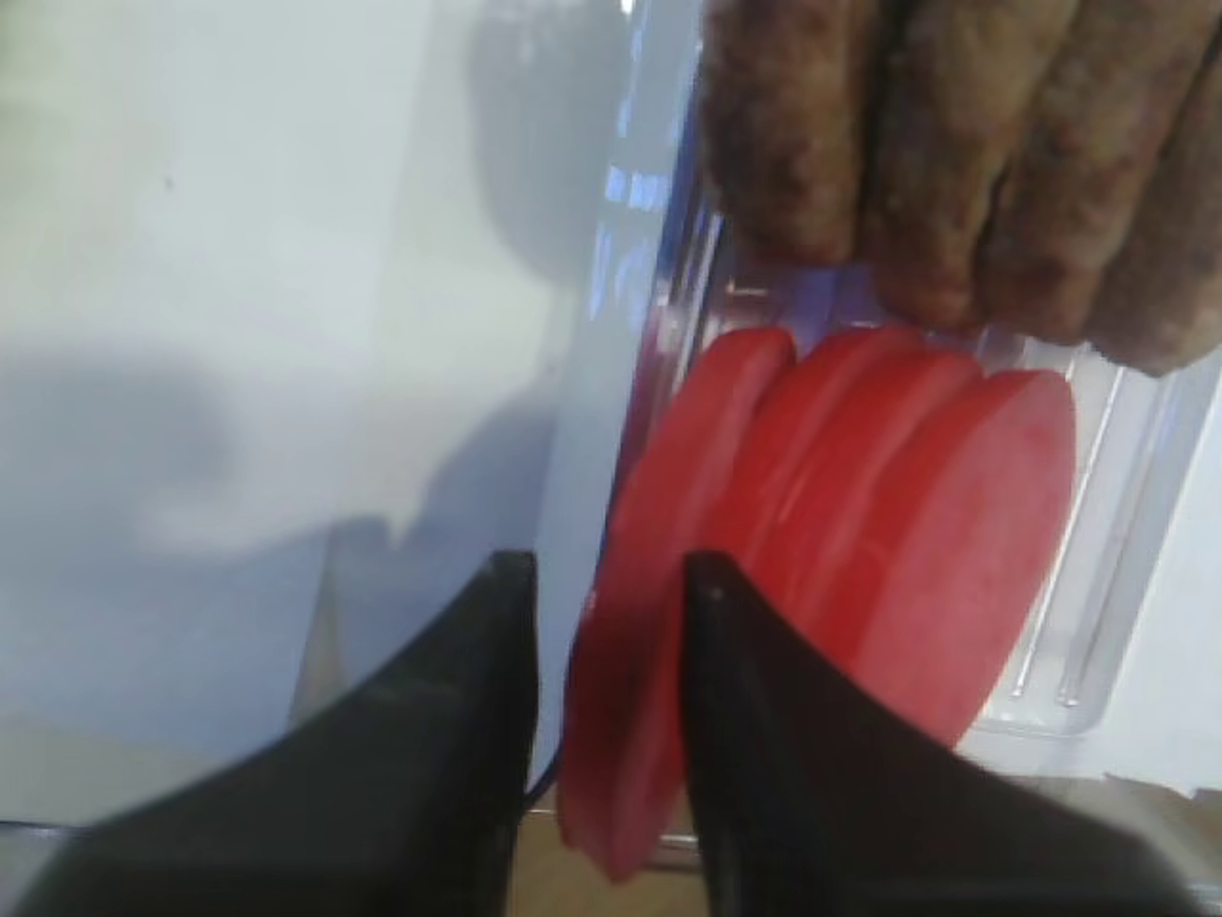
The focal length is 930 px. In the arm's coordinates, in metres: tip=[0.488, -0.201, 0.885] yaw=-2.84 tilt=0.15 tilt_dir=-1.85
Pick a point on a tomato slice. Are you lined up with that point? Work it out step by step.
Tomato slice: at (621, 755)
Spot straight below the gripper: (612, 620)
Error right in the picture ~ 0.000 m
Error up in the picture ~ -0.014 m
Picture right, in the arm's axes = (cos(yaw), sin(yaw)) = (cos(-2.84), sin(-2.84)) = (-0.955, -0.297)
Picture up, in the arm's axes = (-sin(yaw), cos(yaw)) = (0.297, -0.955)
Move = error right * picture right + error up * picture up = 0.000 * (-0.955, -0.297) + (-0.014) * (0.297, -0.955) = (-0.004, 0.013) m
New position = tip + move = (0.488, -0.201) + (-0.004, 0.013) = (0.484, -0.188) m
Distance to move = sqrt((-0.004)**2 + 0.013**2) = 0.014 m
Lined up (within 0.02 m)? 0.014 < 0.02, so yes
